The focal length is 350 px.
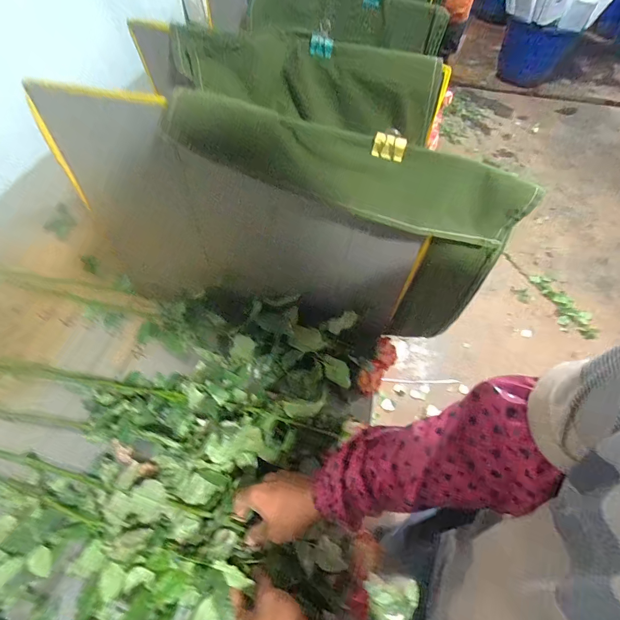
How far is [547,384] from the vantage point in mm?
308

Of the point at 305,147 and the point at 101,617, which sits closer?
the point at 305,147

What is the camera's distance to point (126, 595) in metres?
0.443

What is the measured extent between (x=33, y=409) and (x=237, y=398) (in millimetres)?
324

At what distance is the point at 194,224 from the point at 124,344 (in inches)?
10.99

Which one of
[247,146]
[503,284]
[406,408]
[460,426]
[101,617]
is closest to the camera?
[460,426]

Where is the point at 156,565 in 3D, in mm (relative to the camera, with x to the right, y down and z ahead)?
(-199, 332, 460)

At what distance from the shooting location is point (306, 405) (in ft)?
1.667

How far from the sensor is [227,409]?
0.571 m

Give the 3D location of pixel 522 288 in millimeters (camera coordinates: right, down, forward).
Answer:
(1010, -103, 1680)

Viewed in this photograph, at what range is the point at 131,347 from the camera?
64.9cm

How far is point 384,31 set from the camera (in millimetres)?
750

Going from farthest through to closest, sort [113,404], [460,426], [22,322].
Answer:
[22,322], [113,404], [460,426]

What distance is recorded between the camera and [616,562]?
0.201 metres

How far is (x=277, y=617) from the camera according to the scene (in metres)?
0.377

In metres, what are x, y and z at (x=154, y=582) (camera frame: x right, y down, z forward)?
(-0.198, 0.348, 0.451)

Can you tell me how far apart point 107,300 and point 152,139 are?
15.41 inches

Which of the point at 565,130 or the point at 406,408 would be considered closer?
the point at 406,408

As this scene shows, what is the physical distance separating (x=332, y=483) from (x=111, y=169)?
1.608 feet

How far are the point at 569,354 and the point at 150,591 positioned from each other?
1.698 meters

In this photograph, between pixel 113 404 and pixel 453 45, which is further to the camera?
pixel 453 45

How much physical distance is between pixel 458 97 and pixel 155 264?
2604mm

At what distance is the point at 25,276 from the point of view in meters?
0.734
